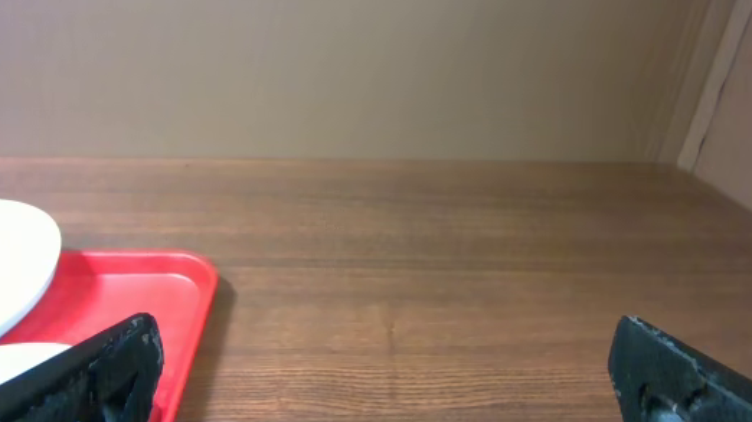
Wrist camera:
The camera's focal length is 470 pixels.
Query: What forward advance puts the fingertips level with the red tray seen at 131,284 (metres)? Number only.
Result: 0.23
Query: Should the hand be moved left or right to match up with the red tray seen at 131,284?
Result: left
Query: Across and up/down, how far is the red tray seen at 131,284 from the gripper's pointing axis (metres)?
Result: 0.21 to the left / 0.17 down
